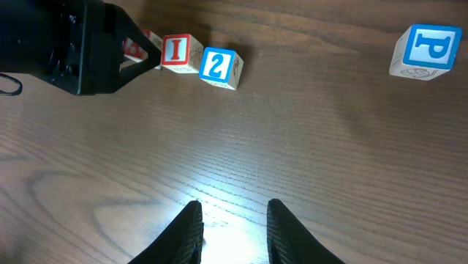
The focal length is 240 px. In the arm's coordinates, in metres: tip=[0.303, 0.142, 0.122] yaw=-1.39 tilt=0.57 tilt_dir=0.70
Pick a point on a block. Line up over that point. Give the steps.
Block: at (426, 48)
Going straight down, the gripper lands at: (276, 177)
Gap right in the picture ~ 0.109 m
Gap up in the picture ~ 0.097 m
Picture right, in the arm's axes = (cos(yaw), sin(yaw)) = (cos(-1.39), sin(-1.39)) = (0.180, -0.984)
Picture up, in the arm's axes = (-sin(yaw), cos(yaw)) = (0.984, 0.180)
Move = gap right * picture right + gap up * picture up = 0.109 * (0.180, -0.984) + 0.097 * (0.984, 0.180) = (0.115, -0.090) m
Target = tip + move = (0.303, 0.142) + (0.115, -0.090) = (0.418, 0.052) m
Length of the move = sqrt(0.115**2 + (-0.090)**2) = 0.146 m
Already lined up (within 0.02 m)? 0.146 >= 0.02, so no
